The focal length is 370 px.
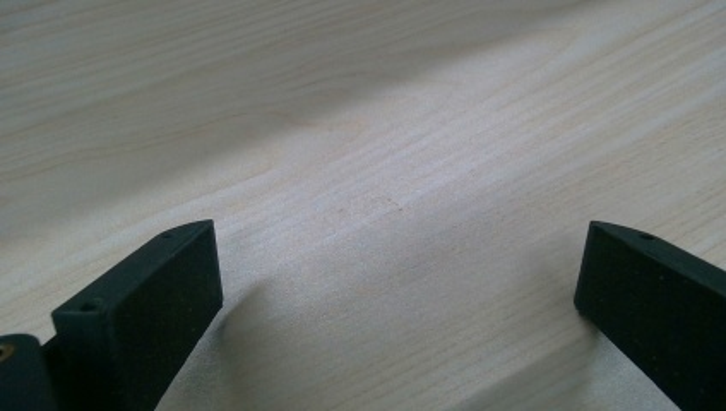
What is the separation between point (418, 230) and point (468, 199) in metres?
0.03

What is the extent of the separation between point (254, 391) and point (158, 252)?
62mm

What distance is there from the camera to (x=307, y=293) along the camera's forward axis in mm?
129

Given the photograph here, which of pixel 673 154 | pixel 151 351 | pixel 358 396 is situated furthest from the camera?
pixel 673 154

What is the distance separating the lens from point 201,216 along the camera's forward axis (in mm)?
146

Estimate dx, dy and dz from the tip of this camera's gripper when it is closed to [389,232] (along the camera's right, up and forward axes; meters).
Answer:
(0.000, -0.002, 0.028)

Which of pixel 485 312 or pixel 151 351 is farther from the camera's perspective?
pixel 485 312

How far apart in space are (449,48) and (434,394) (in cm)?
16.4

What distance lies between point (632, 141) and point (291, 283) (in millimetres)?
156

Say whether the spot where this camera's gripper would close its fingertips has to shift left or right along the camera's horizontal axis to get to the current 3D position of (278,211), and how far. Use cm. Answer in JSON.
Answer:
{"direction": "left", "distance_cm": 4.4}

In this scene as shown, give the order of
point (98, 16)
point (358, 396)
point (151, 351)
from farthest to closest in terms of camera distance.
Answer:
point (98, 16), point (358, 396), point (151, 351)

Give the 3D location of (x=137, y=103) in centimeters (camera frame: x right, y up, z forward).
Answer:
(-10.9, 5.0, 17.9)

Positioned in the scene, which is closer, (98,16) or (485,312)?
(485,312)

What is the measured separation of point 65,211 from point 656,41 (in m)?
0.28

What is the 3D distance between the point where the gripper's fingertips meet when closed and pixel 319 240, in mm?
38

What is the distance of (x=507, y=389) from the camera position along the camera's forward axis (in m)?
0.11

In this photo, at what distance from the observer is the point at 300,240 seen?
141mm

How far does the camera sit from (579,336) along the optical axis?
0.388 feet

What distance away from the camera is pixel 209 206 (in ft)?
0.49

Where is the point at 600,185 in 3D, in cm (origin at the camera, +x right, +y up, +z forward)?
(9.7, 0.8, 15.1)

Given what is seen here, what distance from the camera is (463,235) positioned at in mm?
139

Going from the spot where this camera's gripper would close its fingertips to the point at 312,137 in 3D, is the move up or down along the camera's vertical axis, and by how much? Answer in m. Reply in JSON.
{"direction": "up", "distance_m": 0.038}

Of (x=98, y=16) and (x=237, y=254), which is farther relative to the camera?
(x=98, y=16)

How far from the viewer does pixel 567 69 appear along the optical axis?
0.597 feet

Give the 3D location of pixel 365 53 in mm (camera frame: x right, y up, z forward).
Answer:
(1, 80, 195)

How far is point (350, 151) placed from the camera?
165mm
